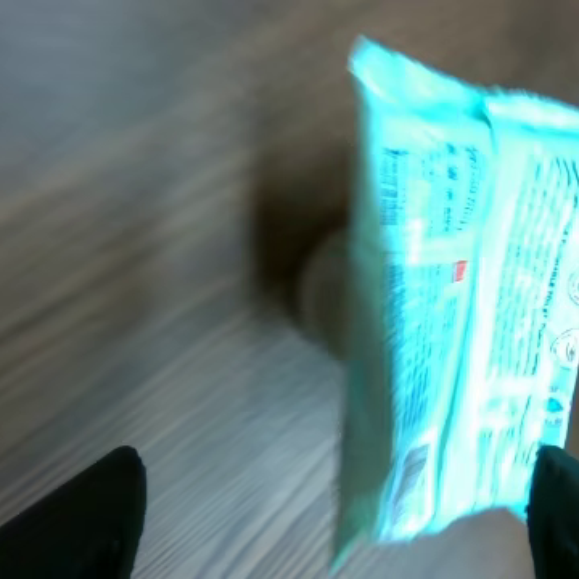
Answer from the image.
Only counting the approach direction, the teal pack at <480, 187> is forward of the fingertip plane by 5.0 cm.
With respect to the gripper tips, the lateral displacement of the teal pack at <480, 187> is 3.6 cm to the right.
